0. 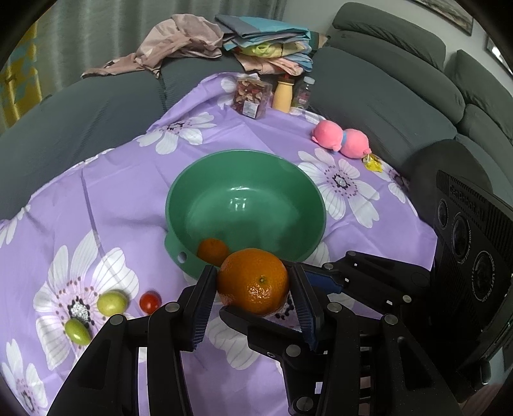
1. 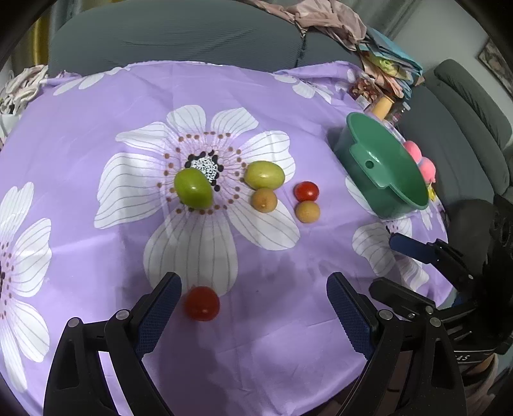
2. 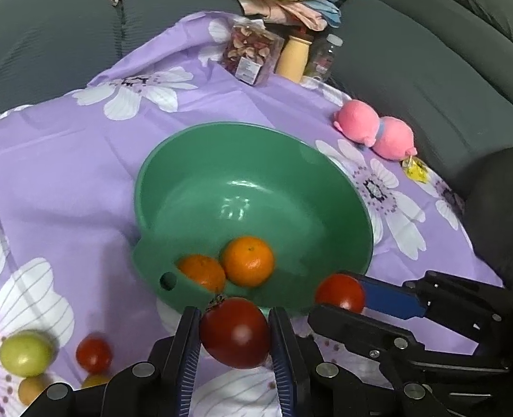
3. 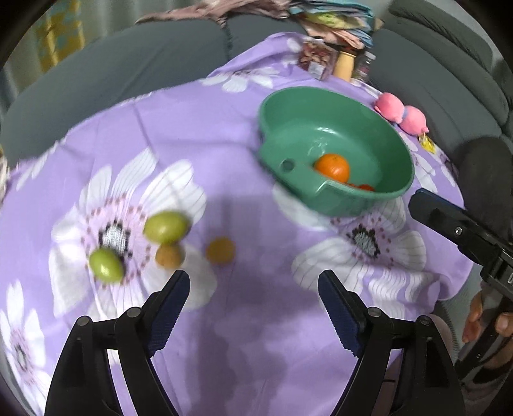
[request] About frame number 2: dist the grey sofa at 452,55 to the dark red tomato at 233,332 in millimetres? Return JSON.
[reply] {"value_mm": 884}
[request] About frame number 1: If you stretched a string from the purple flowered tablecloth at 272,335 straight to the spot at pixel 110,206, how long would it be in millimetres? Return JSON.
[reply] {"value_mm": 178}
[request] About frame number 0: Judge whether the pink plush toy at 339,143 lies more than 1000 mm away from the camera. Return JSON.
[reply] {"value": false}
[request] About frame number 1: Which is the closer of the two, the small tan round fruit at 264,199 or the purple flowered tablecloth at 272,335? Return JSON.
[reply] {"value": "purple flowered tablecloth"}
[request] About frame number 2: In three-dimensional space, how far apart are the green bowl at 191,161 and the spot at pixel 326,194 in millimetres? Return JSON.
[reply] {"value_mm": 146}
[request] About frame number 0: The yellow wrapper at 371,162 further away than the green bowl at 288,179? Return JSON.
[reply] {"value": true}
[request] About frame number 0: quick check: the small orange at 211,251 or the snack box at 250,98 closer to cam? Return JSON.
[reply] {"value": "small orange"}
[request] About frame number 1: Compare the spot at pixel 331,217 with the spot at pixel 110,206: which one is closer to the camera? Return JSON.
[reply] {"value": "spot at pixel 110,206"}
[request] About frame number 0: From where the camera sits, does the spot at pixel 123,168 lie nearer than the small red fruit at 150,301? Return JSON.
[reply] {"value": false}
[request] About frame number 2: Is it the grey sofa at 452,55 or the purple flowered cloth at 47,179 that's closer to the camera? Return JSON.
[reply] {"value": "purple flowered cloth"}
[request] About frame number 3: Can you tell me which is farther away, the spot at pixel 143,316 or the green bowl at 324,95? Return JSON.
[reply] {"value": "green bowl at 324,95"}
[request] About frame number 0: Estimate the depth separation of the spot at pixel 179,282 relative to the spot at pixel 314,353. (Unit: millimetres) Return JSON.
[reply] {"value_mm": 152}
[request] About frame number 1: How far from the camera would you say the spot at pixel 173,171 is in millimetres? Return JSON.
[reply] {"value_mm": 189}
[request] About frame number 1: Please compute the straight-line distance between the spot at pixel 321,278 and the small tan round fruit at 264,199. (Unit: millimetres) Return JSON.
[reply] {"value_mm": 102}
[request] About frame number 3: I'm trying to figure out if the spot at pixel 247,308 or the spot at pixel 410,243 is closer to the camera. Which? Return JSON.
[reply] {"value": "spot at pixel 247,308"}
